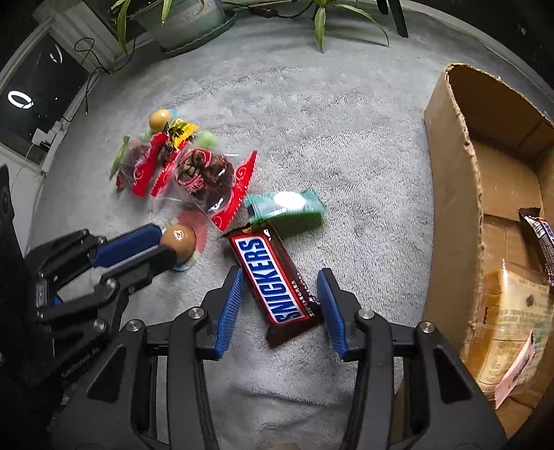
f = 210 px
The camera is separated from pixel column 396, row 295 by 11.1 centimeters.
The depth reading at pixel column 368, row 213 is 12.8 centimeters.
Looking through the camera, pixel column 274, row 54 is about 19.0 centimeters away.
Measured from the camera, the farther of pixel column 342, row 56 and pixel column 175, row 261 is pixel column 342, row 56.
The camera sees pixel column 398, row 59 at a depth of 15.6 centimeters.
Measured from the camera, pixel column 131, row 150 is 15.5 centimeters away.
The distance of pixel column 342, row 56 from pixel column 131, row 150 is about 23.0 centimeters.
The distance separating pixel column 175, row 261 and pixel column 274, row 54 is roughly 23.4 centimeters.
